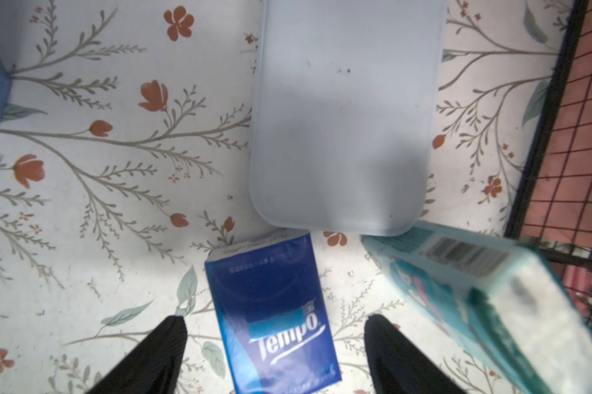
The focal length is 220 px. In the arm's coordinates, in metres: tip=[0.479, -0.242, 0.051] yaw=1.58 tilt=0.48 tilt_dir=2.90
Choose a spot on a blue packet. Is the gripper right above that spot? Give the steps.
Blue packet: at (261, 272)
Spot straight below the gripper: (268, 314)
Offset right in the image ≈ -0.003 m
Offset up in the image ≈ 0.019 m
Image right, in the arm's axes = (cos(yaw), sin(yaw)) = (cos(1.58), sin(1.58)) = (-0.009, 1.000)
Image up, in the arm's axes = (-sin(yaw), cos(yaw)) = (-1.000, -0.009)
Move = offset right × image right + offset up × image up = -0.003 × (-0.009, 1.000) + 0.019 × (-1.000, -0.009) = (-0.019, -0.003) m
New position = tip + move = (0.479, -0.242) + (-0.019, -0.003) = (0.460, -0.245) m
Distance to move = √((-0.019)² + (-0.003)²) = 0.019 m
Lined up (within 0.02 m)? 0.019 < 0.02, so yes
